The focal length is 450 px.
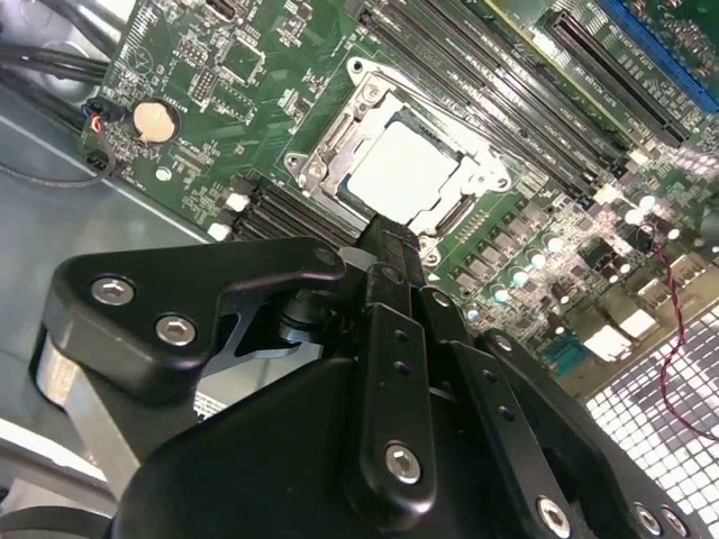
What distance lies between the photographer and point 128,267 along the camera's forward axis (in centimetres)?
7.9

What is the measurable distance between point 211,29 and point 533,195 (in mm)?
181

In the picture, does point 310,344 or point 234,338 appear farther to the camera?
point 310,344

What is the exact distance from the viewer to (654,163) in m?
0.230

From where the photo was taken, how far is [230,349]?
0.326 feet

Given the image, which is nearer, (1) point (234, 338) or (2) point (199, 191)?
(1) point (234, 338)

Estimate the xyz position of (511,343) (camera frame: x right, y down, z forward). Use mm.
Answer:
(43, 21, 123)

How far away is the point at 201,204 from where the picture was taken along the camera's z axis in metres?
0.247

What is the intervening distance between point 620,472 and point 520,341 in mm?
206

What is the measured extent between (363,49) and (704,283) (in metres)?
0.216

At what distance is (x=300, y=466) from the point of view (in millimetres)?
65

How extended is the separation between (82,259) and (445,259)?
209mm

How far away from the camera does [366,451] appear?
0.064 m

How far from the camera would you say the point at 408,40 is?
0.668 ft

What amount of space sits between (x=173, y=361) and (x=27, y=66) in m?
0.238

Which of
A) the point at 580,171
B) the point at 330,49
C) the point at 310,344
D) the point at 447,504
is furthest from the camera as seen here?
the point at 580,171

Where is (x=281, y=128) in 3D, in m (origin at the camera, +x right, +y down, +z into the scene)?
(-0.039, -0.070, 0.227)

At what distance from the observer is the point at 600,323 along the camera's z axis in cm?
24.8

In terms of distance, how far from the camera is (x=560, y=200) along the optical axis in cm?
24.1

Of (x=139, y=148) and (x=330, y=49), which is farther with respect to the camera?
(x=139, y=148)

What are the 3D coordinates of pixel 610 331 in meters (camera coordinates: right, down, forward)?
(0.141, 0.037, 0.246)

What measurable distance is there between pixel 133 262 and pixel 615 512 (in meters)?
0.099

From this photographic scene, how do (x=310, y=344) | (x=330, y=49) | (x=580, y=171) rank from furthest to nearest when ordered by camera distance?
(x=580, y=171) → (x=330, y=49) → (x=310, y=344)
